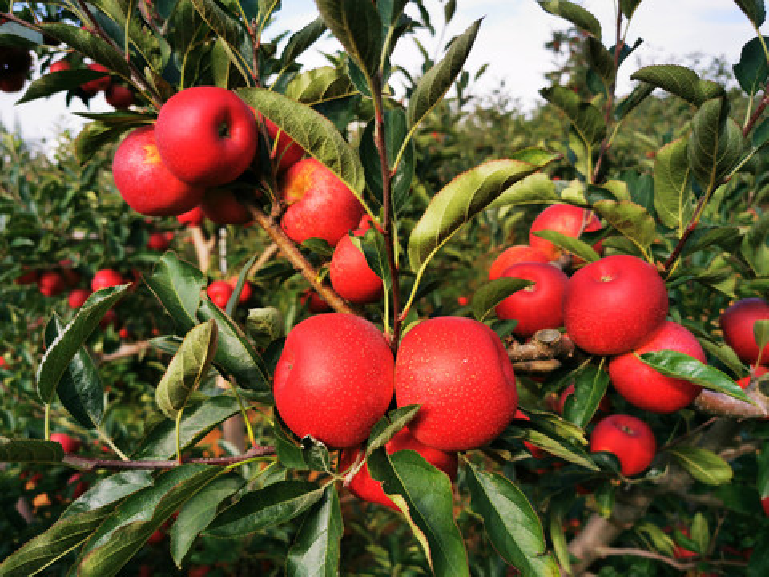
[INFO] the green leaf at [468, 201] observed depth: 363 mm
[INFO] the brown branch at [162, 464] observed depth: 418 mm
[INFO] pixel [156, 178] observed depth: 511 mm
[INFO] the red apple at [455, 383] observed depth: 395 mm
[INFO] pixel [439, 433] observed depth: 399 mm
